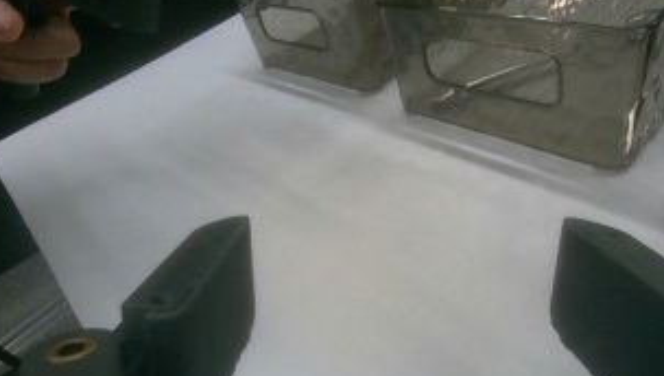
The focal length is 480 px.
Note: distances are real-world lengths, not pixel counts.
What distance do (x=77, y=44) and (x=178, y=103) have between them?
16.4 centimetres

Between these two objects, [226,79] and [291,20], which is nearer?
[291,20]

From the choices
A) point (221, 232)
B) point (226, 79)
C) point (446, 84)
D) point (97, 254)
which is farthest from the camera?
point (226, 79)

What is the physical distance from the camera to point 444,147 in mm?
287

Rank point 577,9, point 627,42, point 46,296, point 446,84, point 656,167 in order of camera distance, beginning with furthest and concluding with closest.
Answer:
point 46,296 > point 577,9 > point 446,84 > point 656,167 > point 627,42

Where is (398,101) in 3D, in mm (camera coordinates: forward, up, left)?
(341, 61, -48)

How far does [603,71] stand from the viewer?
7.99 inches

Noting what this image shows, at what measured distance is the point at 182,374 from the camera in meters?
0.070

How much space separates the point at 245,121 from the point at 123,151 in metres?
0.106

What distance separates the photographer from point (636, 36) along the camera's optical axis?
0.188m

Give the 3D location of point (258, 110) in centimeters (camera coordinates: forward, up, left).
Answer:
(39.0, 6.2, 5.8)

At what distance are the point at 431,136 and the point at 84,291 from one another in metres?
0.227

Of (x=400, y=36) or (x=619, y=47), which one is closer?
(x=619, y=47)

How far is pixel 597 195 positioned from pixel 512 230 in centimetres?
4.6

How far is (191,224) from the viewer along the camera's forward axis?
11.80 inches

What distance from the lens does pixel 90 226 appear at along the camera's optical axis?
0.330 meters

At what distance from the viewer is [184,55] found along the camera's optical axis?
20.76 inches

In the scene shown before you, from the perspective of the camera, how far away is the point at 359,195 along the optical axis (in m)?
0.277

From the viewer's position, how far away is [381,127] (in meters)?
0.323

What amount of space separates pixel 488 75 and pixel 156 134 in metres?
0.277

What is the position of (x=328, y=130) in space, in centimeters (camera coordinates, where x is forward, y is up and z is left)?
(33.9, 4.0, 0.2)

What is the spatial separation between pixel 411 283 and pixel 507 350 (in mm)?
54

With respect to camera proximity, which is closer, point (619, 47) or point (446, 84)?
point (619, 47)
